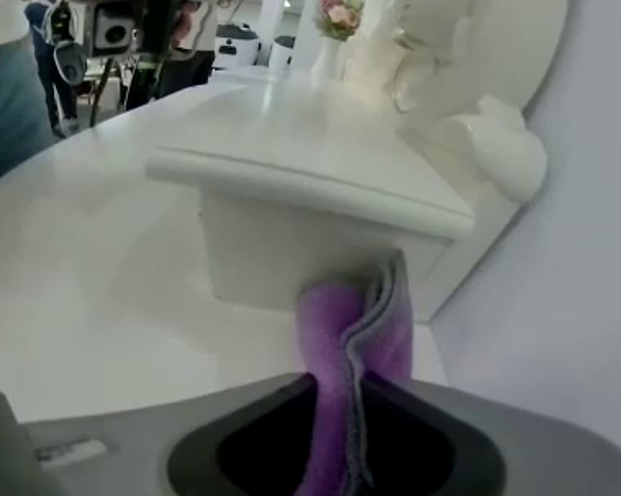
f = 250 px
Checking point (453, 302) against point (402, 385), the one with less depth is point (402, 385).
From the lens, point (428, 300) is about 16 cm away.
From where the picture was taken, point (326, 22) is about 54 cm away.
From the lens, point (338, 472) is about 8 cm away.
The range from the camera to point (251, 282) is 15 cm.
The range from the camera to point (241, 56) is 220 cm.
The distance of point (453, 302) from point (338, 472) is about 13 cm.
